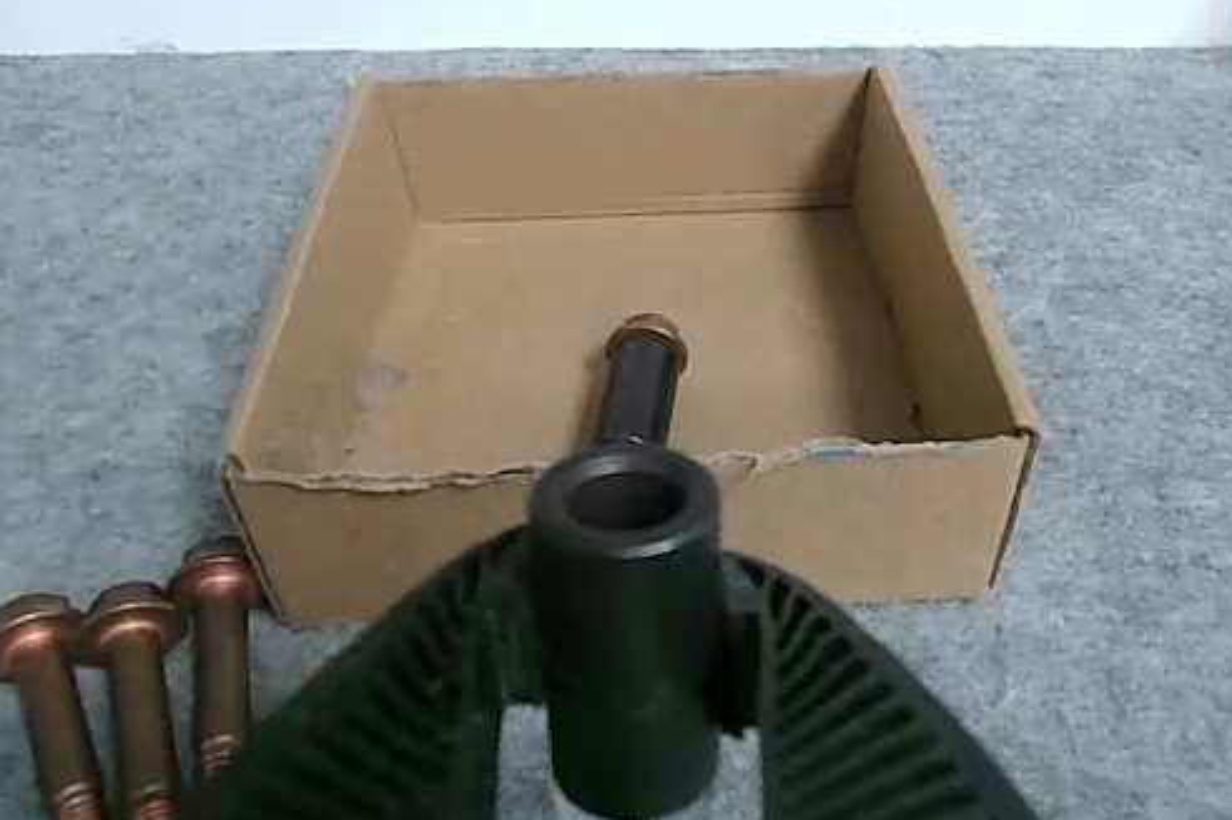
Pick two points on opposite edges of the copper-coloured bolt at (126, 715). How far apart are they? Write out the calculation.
Real size ≈ 4.6 cm
Edges: (124, 810), (131, 582)
Size in pixels = √((131 - 124)² + (810 - 582)²) = 228 px
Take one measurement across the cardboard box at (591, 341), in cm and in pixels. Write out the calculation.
Real size ≈ 15.4 cm
Edges: (254, 356), (996, 324)
Size in pixels = √((996 - 254)² + (356 - 324)²) = 743 px
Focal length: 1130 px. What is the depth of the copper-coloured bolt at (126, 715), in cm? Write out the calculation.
Depth = focal length × real size / size in pixels = 1130 × 4.6 / 228 = 22.8 cm
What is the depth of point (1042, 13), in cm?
45.2
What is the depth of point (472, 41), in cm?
45.5
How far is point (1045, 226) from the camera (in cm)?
36.1
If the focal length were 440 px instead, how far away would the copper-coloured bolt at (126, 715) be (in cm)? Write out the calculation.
Depth = focal length × real size / size in pixels = 440 × 4.6 / 228 = 8.9 cm
